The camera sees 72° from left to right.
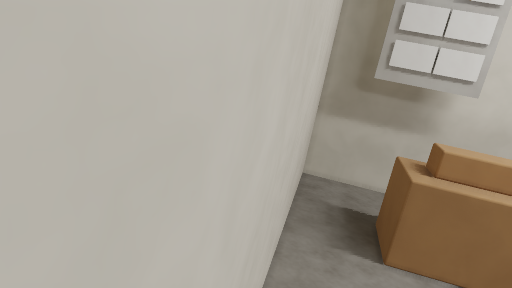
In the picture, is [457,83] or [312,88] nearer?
[312,88]

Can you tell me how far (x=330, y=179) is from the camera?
4366mm

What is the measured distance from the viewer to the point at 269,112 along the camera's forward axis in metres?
0.864

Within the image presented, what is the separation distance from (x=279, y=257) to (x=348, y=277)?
0.489 meters

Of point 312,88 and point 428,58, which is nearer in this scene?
point 312,88

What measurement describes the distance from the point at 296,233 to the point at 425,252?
0.957m

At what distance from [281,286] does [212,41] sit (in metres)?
2.096

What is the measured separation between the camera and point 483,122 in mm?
3842

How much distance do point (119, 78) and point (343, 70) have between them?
4047 millimetres

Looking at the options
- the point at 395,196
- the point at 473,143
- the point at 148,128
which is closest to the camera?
the point at 148,128

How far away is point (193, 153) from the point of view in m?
0.409

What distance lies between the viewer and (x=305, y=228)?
9.890ft

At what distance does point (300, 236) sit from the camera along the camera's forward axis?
2866mm

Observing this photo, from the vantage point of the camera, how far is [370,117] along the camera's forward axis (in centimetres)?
409.8

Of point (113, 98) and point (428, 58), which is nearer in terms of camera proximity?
point (113, 98)

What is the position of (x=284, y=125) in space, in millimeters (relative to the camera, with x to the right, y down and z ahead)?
(100, -65, 1247)

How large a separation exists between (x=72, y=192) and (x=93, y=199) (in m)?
0.024

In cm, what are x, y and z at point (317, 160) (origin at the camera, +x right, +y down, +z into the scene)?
(75.3, 20.2, 435.1)

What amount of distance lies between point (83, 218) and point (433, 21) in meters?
3.817

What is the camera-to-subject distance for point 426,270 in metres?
2.608

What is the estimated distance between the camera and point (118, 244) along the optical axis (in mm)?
288

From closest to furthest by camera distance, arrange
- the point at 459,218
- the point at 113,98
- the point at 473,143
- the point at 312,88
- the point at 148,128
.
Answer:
1. the point at 113,98
2. the point at 148,128
3. the point at 312,88
4. the point at 459,218
5. the point at 473,143

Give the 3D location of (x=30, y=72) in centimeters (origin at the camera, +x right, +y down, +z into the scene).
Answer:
(-10.6, -3.3, 16.6)
